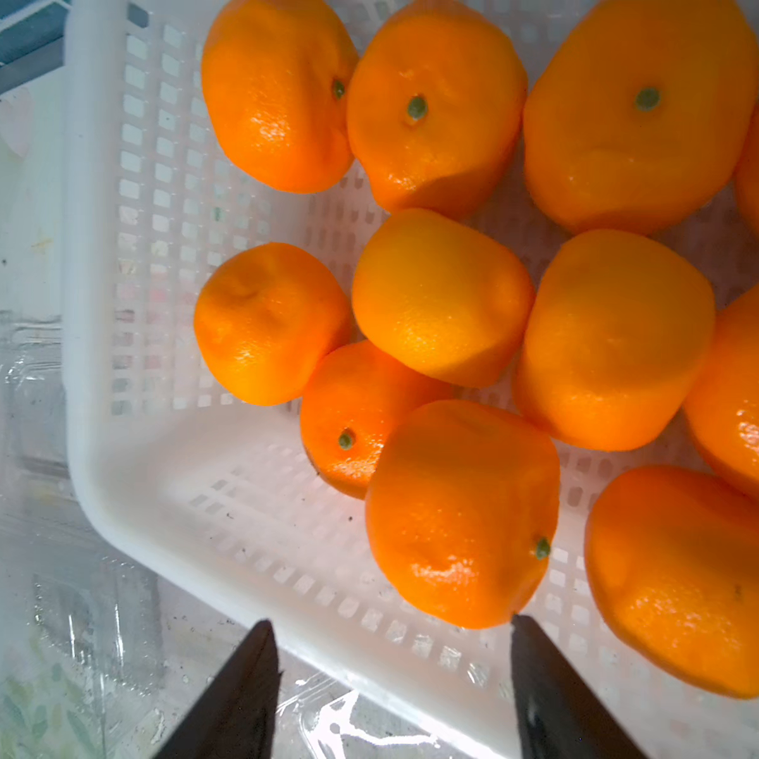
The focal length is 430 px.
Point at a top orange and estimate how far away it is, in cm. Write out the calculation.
Location: (438, 80)
Edge pixels: (350, 93), (520, 123)
Span in the image = √((520 − 350)² + (123 − 93)²) = 173 px
Physical span ≈ 6.8 cm
Distance from the camera = focal length × physical span / span in the image = 430 × 6.8 / 173 = 16.9 cm
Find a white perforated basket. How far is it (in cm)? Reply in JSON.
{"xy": [202, 491], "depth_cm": 21.8}
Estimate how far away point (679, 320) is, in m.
0.131
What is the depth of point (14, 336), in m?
0.408
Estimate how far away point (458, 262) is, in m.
0.153
